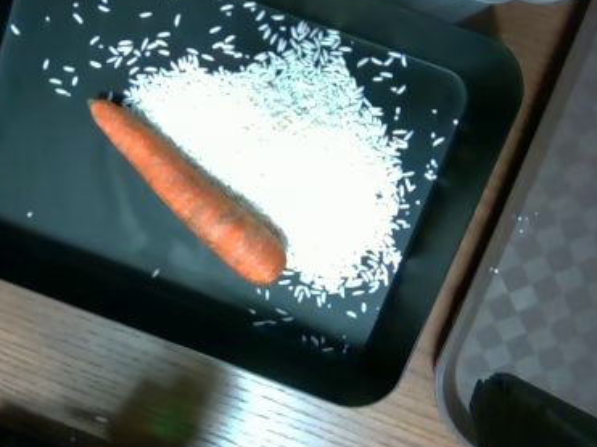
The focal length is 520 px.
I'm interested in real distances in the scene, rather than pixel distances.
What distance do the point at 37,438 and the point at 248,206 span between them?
0.194m

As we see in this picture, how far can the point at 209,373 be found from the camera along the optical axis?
0.988 feet

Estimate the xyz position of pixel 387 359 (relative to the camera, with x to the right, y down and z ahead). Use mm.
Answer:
(46, 73, 292)

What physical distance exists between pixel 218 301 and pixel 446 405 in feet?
0.457

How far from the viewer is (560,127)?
287mm

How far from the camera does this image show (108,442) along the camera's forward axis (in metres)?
0.305

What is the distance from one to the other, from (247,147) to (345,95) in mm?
58

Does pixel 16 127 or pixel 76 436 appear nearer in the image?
pixel 16 127

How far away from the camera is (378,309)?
11.78 inches

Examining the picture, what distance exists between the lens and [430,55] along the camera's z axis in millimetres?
276

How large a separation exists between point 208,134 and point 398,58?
10.6cm

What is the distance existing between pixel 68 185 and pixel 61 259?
0.143ft

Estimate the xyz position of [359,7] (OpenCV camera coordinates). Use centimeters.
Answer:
(2.9, -10.5, 26.0)

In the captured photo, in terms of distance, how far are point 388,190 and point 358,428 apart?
0.455ft

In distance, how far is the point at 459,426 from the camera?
30.7 centimetres

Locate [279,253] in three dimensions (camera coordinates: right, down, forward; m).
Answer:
(-0.011, 0.016, 0.276)

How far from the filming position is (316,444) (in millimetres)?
310

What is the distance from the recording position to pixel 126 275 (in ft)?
0.953

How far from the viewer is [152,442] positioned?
30.6cm

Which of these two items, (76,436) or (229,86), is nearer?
(229,86)

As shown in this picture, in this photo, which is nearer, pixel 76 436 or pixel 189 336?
pixel 189 336
